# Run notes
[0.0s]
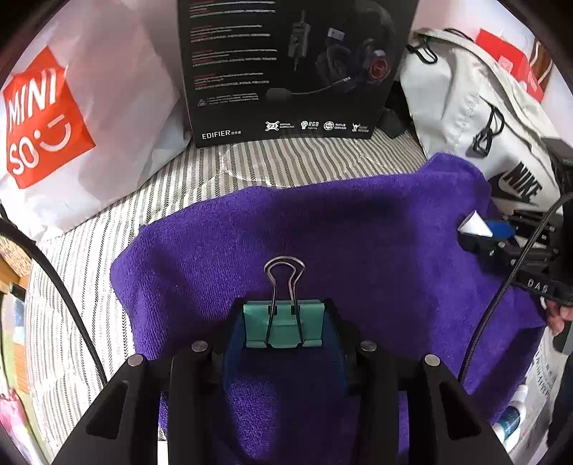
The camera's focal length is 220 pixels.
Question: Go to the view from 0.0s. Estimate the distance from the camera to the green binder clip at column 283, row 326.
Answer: 109 mm

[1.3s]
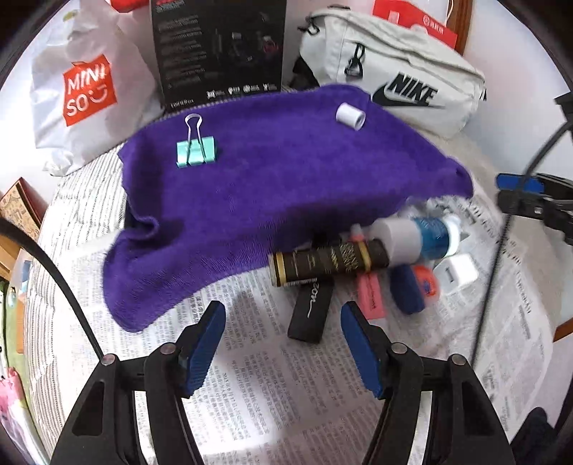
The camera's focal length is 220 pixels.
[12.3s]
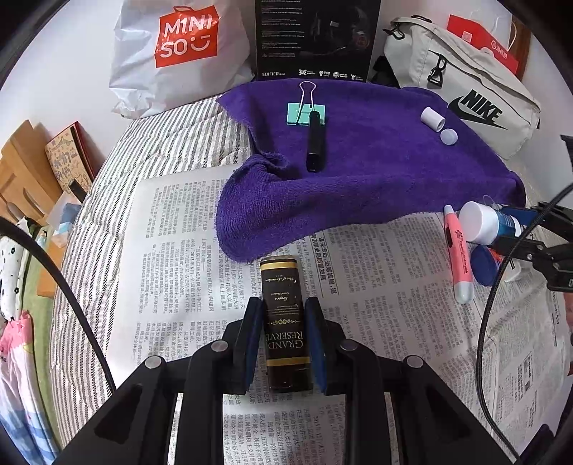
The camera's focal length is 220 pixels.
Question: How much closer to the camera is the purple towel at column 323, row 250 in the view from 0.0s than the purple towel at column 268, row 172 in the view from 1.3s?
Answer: 55 mm

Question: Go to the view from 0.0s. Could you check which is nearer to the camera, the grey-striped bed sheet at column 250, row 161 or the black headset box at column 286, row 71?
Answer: The black headset box

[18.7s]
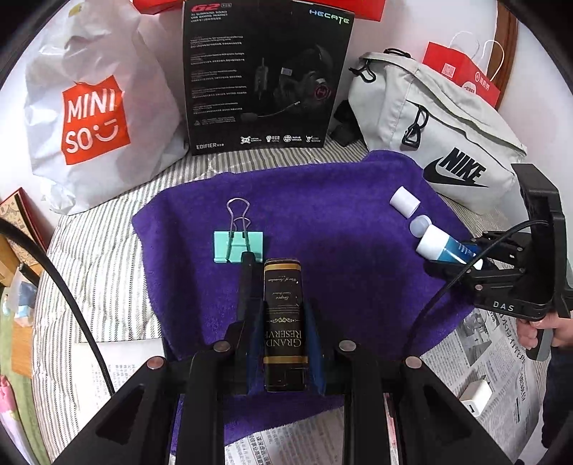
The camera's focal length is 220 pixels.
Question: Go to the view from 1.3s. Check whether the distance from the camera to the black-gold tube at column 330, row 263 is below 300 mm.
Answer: Yes

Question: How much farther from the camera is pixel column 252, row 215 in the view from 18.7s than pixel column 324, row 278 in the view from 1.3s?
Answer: 84 mm

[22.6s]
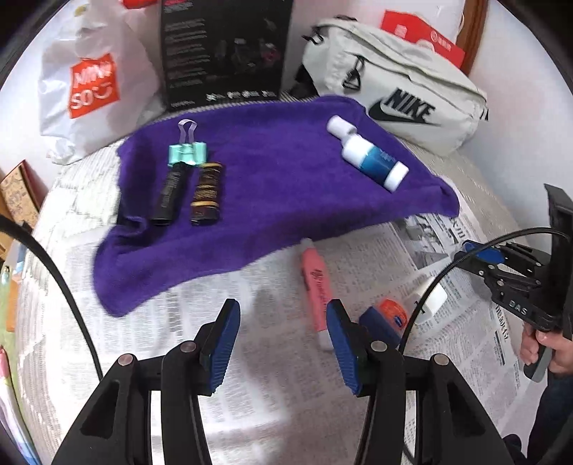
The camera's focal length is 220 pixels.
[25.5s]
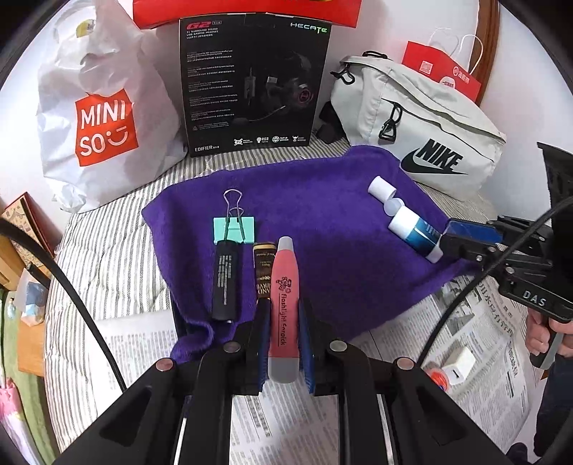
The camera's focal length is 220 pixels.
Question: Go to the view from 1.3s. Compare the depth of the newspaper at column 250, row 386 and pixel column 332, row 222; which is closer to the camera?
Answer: The newspaper at column 250, row 386

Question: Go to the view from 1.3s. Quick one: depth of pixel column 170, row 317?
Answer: 133 mm

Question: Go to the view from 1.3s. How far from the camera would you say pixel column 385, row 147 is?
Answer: 243 mm

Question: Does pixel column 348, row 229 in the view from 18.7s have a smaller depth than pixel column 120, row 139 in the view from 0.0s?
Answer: No

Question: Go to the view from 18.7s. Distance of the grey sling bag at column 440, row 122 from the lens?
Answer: 222 mm

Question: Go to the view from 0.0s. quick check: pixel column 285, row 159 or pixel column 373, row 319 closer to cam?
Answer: Pixel column 373, row 319

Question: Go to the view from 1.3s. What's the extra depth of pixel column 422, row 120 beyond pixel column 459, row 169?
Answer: 106 mm

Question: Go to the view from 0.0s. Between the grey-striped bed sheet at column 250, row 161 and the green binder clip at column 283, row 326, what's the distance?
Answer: 156 mm

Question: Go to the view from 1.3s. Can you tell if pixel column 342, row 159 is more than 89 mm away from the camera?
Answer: Yes

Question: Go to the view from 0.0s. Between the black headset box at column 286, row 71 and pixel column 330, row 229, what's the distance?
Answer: 146 mm

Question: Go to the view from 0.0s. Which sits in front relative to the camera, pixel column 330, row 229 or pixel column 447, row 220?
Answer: Pixel column 330, row 229

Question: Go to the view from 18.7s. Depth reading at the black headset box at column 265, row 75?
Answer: 214 mm

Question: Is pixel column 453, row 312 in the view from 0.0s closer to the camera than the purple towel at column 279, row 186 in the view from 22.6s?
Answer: Yes

